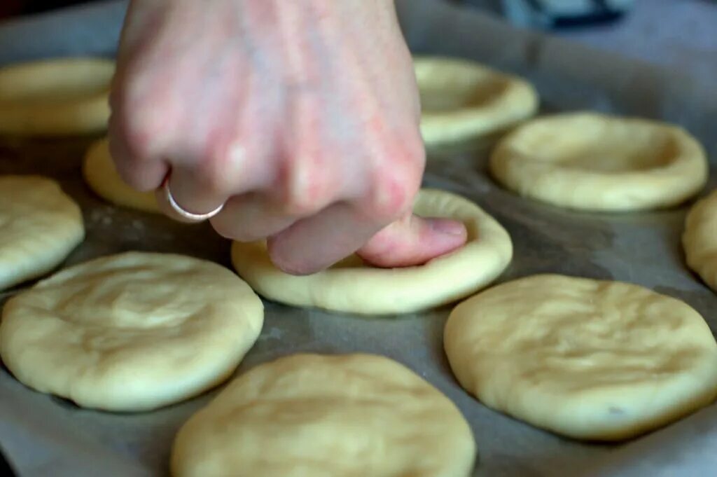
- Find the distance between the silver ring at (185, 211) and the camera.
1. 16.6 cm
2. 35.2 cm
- 2
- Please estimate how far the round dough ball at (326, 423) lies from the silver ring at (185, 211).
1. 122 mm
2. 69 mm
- 2
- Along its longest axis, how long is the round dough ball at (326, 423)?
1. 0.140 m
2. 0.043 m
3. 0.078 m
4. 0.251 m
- 3
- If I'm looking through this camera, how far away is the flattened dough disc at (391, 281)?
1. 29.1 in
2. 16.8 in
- 2
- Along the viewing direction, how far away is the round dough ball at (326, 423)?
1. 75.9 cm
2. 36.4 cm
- 2
